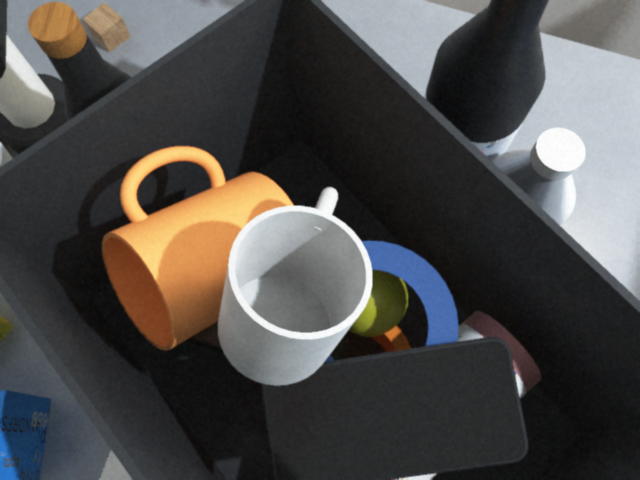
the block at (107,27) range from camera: 618 mm
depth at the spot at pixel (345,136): 501 mm
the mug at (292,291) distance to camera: 391 mm
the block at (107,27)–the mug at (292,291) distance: 392 mm
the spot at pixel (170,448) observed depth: 397 mm
